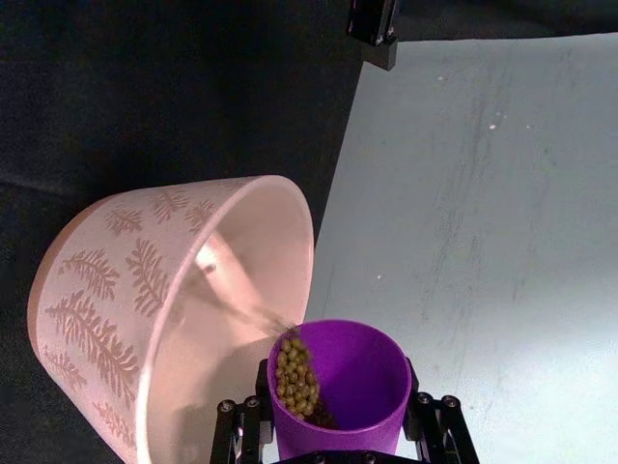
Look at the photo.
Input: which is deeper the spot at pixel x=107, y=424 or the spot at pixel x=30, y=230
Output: the spot at pixel x=30, y=230
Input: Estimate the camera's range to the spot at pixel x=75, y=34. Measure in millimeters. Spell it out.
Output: one hundred forty-five millimetres
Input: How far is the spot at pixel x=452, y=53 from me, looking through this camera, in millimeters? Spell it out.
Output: seven hundred forty-eight millimetres
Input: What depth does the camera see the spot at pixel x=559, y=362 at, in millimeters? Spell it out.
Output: six hundred nineteen millimetres
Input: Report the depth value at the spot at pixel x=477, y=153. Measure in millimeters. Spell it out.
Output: seven hundred five millimetres
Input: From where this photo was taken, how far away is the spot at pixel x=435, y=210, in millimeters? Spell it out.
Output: seven hundred twelve millimetres
